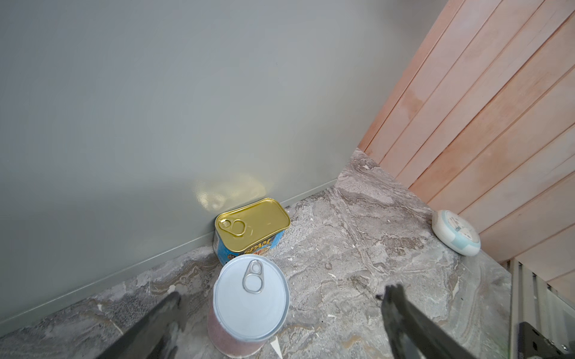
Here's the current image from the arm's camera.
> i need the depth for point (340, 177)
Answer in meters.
0.509 meters.
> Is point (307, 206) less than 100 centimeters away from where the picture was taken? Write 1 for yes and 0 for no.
1
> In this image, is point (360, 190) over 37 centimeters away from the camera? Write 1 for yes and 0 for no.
1
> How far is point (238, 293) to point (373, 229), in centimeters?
I'd say 31.7 centimeters.
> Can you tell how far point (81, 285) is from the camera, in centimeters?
It's 18.9 centimeters away.
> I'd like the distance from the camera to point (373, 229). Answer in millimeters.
411 millimeters.
